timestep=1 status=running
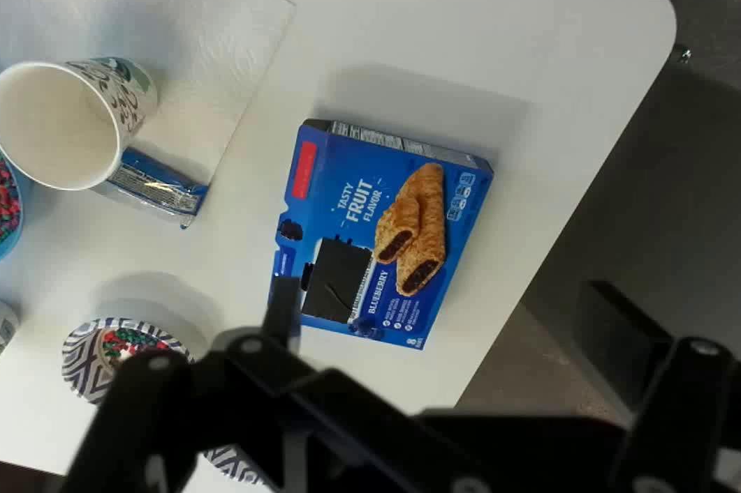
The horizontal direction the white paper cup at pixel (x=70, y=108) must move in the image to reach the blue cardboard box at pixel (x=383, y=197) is right.
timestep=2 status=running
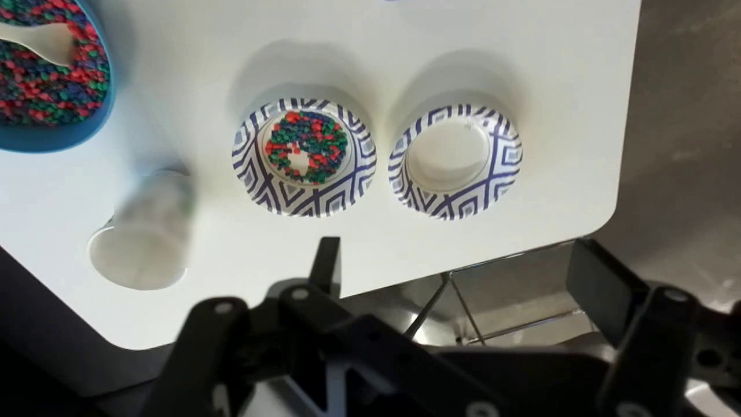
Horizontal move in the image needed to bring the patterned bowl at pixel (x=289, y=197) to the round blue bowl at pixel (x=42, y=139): left.
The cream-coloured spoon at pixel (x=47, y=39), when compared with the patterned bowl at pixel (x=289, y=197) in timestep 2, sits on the left.
